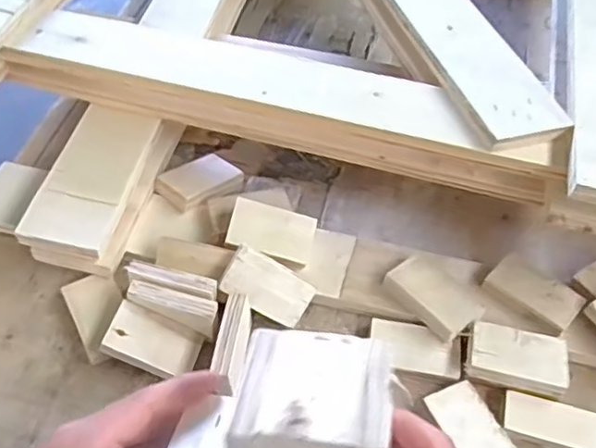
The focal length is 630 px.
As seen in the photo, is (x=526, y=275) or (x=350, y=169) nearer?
(x=526, y=275)

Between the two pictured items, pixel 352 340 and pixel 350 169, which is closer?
pixel 352 340

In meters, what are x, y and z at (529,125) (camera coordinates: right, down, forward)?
(0.184, -0.078, 0.524)

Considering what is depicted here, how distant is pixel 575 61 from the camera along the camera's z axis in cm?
58.5

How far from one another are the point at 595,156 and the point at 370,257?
18.8 centimetres

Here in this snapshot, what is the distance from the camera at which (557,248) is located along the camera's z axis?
602 millimetres

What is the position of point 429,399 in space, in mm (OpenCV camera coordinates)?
(98, 131, 471)

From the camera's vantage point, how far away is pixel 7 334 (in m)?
0.493

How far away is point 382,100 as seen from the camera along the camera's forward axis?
551mm

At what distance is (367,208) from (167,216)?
0.190m

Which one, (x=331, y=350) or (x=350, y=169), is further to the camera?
(x=350, y=169)

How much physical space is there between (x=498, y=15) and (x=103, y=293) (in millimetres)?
635

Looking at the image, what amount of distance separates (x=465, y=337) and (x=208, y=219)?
9.36 inches

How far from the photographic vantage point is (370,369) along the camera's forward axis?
305mm

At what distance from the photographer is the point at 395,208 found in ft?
2.016

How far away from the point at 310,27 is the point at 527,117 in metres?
0.358

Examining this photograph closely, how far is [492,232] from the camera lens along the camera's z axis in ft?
1.985

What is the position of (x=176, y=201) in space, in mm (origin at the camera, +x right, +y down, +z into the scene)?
(-109, -20, 564)

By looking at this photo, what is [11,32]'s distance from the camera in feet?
1.849

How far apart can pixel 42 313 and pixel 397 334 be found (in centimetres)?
29.2

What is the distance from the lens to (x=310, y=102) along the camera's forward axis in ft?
1.796

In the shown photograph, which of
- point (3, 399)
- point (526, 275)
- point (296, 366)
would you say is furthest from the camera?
point (526, 275)

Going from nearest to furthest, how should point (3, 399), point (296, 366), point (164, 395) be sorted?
point (296, 366) → point (164, 395) → point (3, 399)
